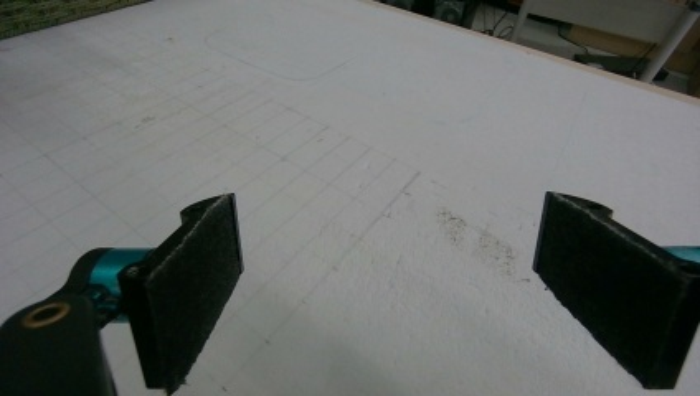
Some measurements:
Query: Check whether point (543, 307) lies at a greater depth than point (122, 113). Format: JSON
Result: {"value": false}
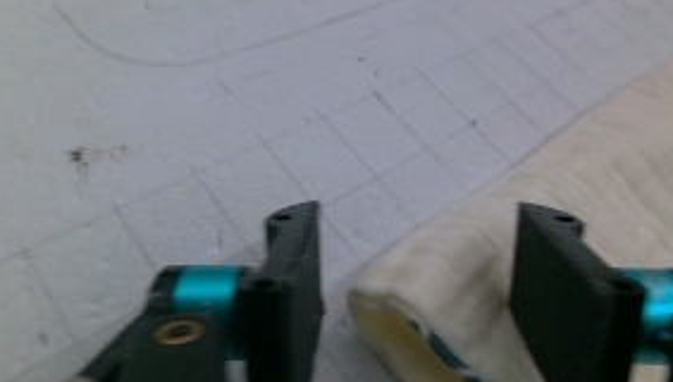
Query: Check whether point (344, 335) lies at a greater depth than point (87, 10). Format: JSON
Result: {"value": false}
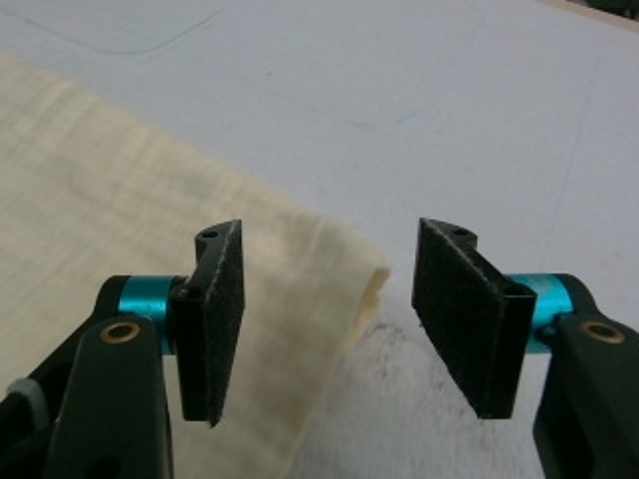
Query: Check whether point (128, 132) lies at a greater depth than point (62, 312). Format: JSON
Result: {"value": true}
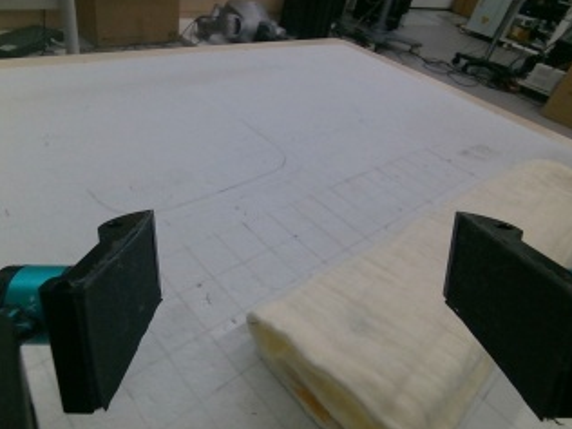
Query: Check whether point (339, 415) lies at a greater depth than point (292, 219). Format: JSON
Result: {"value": false}
